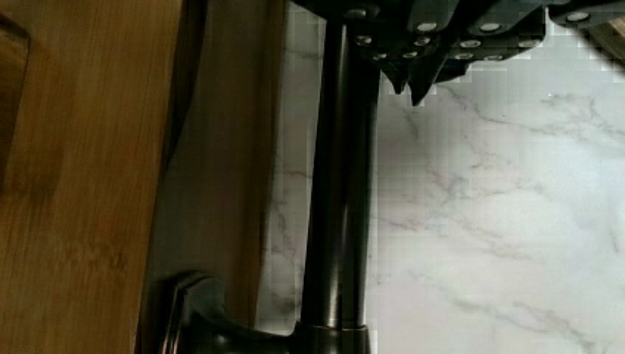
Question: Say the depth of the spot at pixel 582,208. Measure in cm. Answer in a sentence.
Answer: Seen from the camera, the spot at pixel 582,208 lies at a depth of 22.7 centimeters.

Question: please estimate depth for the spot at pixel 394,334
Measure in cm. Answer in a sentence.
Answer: The estimated depth of the spot at pixel 394,334 from the camera is 22.8 centimeters.

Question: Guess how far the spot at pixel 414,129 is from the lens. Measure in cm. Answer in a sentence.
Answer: The spot at pixel 414,129 sits 24.2 centimeters from the camera.

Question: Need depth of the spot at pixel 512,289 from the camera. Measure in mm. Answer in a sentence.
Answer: The spot at pixel 512,289 has a depth from the camera of 224 millimeters.

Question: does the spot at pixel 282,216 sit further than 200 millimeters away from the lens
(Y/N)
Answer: Y

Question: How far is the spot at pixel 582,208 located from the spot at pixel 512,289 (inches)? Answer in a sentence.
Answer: As the crow flies, the spot at pixel 582,208 to the spot at pixel 512,289 is 2.1 inches.

